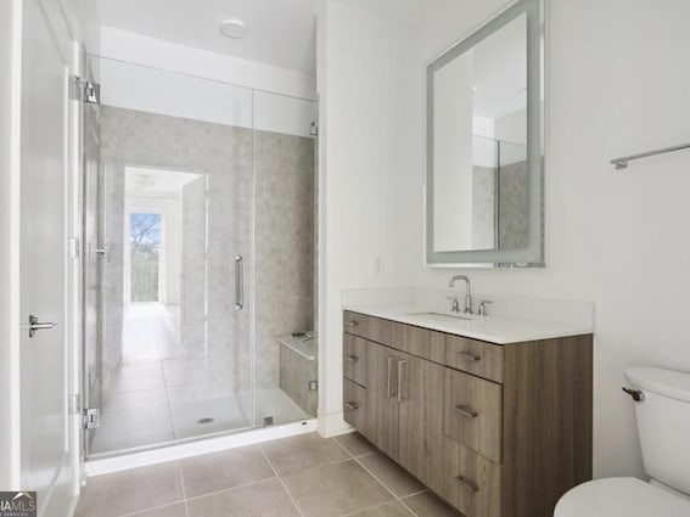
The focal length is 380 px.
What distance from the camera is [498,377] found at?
1.42m

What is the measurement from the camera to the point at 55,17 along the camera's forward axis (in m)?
1.49

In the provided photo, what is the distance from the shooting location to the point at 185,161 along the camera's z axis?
286 centimetres

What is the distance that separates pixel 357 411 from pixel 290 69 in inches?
113

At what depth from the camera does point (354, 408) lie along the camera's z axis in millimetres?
2423

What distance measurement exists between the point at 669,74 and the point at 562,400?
1304mm

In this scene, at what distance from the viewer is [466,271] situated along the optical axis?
2322 millimetres

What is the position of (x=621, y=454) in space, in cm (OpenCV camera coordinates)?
(111, 79, 152)

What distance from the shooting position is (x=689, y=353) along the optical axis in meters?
1.32

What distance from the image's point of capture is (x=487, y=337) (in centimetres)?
146

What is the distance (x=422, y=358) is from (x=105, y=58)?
108 inches

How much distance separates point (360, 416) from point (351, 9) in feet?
8.86

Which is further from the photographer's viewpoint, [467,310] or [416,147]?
[416,147]

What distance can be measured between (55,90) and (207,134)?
4.83 ft

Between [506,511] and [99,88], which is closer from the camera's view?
[506,511]

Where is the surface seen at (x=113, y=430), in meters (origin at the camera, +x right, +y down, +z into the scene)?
(-1.46, 1.08, 2.42)

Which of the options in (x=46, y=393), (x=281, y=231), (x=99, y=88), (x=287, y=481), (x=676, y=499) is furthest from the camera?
(x=281, y=231)

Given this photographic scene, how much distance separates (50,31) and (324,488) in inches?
90.0

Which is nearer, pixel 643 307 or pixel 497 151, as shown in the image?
pixel 643 307

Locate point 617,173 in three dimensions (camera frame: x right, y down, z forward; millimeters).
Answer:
(1120, -350, 1554)

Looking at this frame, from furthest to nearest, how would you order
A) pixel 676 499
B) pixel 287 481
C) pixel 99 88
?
1. pixel 99 88
2. pixel 287 481
3. pixel 676 499

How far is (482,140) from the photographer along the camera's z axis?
7.17ft

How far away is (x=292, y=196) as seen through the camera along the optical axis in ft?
10.7
